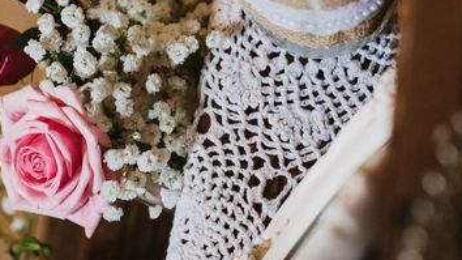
Tell me the distance between the pale pink rose at (51, 154) and the white crochet doily at (252, 184). In cm, please.
8.6

Along the viewing direction, how far away is the pale pink rose at (51, 154), in cm?
60.7

What distance separates the white crochet doily at (252, 184) from the camera, in cm?
62.3

The point at (283, 13) is how far from the camera, in cm?
58.3

For this image, determine the depth of the point at (251, 45). In cm, please.
63.2

